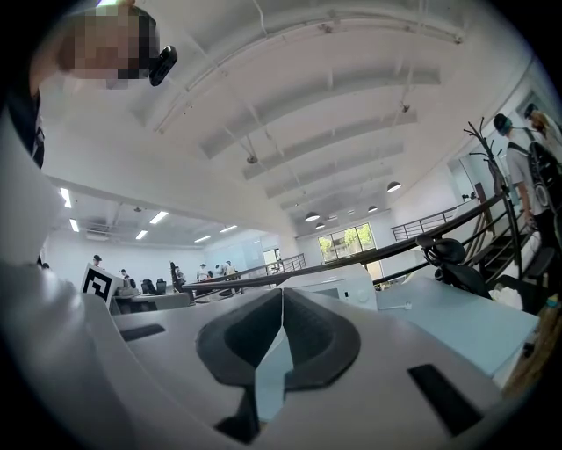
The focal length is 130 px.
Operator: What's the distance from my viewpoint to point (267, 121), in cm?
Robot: approx. 213 cm
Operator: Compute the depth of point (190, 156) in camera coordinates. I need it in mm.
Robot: approx. 2324 mm
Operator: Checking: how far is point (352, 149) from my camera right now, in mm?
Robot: approx. 3655 mm
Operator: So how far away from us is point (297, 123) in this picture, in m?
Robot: approx. 2.59 m
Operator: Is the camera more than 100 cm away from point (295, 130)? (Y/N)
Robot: Y
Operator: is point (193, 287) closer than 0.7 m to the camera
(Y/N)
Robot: N
